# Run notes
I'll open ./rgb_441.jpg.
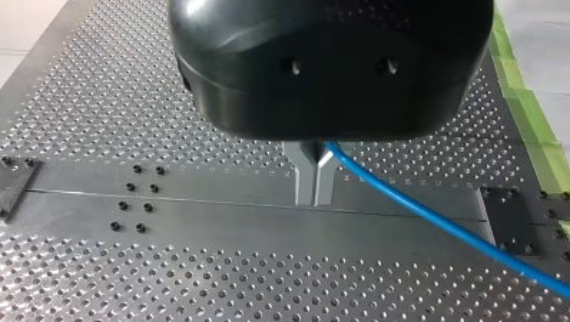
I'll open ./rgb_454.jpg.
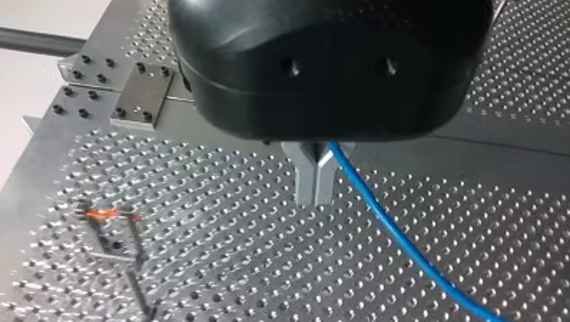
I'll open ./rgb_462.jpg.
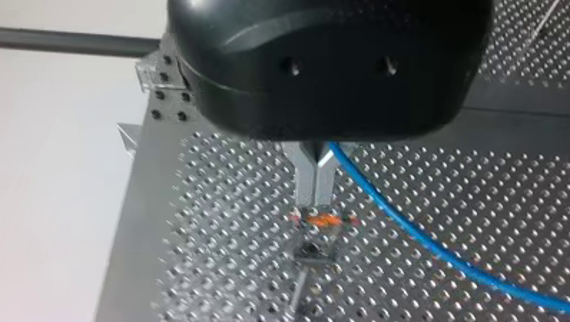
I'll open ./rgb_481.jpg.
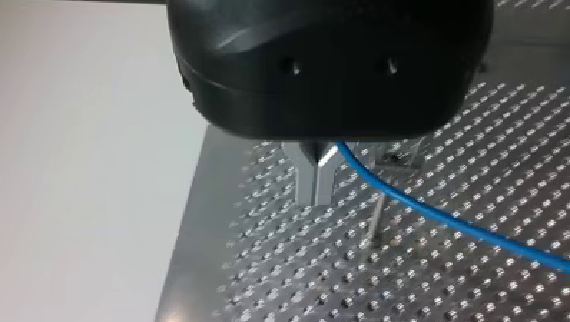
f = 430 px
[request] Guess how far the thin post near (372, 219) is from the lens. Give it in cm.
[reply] 34.7
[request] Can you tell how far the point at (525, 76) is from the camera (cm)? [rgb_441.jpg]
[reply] 73.6
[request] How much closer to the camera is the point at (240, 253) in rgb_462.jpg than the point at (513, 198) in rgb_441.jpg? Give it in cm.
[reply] 13.8
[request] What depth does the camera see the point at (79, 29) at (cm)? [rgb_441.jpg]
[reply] 79.1
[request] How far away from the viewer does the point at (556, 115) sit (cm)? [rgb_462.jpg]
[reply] 55.5
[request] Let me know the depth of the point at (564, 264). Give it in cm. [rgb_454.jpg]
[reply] 45.0
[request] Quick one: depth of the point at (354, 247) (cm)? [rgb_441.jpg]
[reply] 50.5
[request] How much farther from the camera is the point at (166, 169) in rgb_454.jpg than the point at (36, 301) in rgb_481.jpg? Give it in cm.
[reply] 10.1
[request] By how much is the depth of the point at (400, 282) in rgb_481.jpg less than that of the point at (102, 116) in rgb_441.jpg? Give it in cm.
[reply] 28.7
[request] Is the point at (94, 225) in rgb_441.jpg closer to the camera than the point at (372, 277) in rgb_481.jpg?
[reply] nope
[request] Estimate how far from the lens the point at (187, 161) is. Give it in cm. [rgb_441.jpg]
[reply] 58.8
